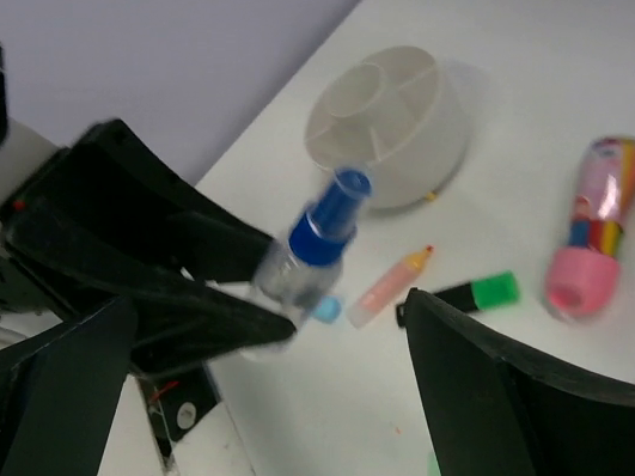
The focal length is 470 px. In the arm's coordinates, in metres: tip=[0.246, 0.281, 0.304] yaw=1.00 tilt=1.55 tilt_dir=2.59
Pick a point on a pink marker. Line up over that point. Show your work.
Pink marker: at (396, 280)
Where the gripper would land: (513, 469)
Error right in the picture ~ -0.053 m
Error up in the picture ~ 0.167 m
Picture right, in the arm's axes = (cos(yaw), sin(yaw)) = (cos(1.00), sin(1.00)) = (0.540, 0.841)
Picture up, in the arm's axes = (-sin(yaw), cos(yaw)) = (-0.841, 0.540)
Move = error right * picture right + error up * picture up = -0.053 * (0.540, 0.841) + 0.167 * (-0.841, 0.540) = (-0.169, 0.046) m
New position = tip + move = (0.246, 0.281) + (-0.169, 0.046) = (0.077, 0.327) m
Length of the move = sqrt((-0.169)**2 + 0.046**2) = 0.175 m
Already lined up (within 0.02 m)? 0.175 >= 0.02, so no
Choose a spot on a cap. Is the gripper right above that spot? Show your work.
Cap: at (582, 276)
Where the gripper would land: (513, 469)
Error right in the picture ~ 0.088 m
Error up in the picture ~ 0.100 m
Picture right, in the arm's axes = (cos(yaw), sin(yaw)) = (cos(1.00), sin(1.00)) = (0.540, 0.841)
Picture up, in the arm's axes = (-sin(yaw), cos(yaw)) = (-0.841, 0.540)
Move = error right * picture right + error up * picture up = 0.088 * (0.540, 0.841) + 0.100 * (-0.841, 0.540) = (-0.037, 0.128) m
New position = tip + move = (0.246, 0.281) + (-0.037, 0.128) = (0.209, 0.409) m
Length of the move = sqrt((-0.037)**2 + 0.128**2) = 0.133 m
Lined up (within 0.02 m)? 0.133 >= 0.02, so no
